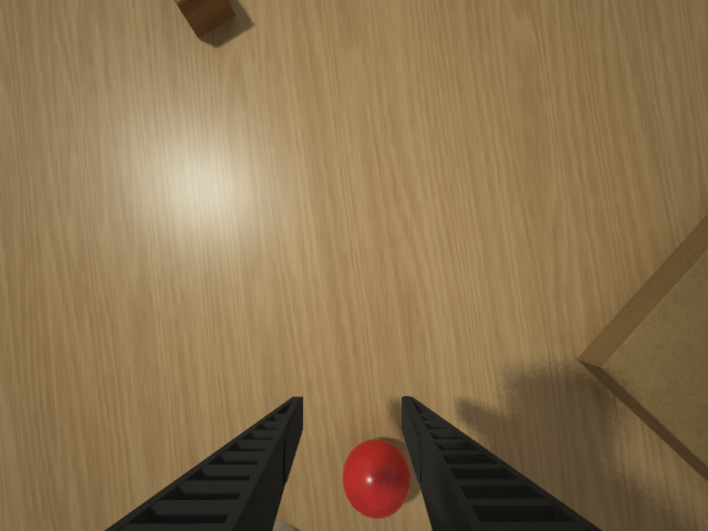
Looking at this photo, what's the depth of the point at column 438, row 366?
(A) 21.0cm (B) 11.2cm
(A) 21.0cm
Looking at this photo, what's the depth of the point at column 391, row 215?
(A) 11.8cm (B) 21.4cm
(B) 21.4cm
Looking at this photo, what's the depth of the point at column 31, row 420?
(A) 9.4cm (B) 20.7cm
(B) 20.7cm
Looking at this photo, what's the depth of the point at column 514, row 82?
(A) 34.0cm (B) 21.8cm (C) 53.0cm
(B) 21.8cm
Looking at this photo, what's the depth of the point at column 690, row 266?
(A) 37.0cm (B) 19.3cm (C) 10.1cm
(B) 19.3cm
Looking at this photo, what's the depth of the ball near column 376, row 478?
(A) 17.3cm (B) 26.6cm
(A) 17.3cm
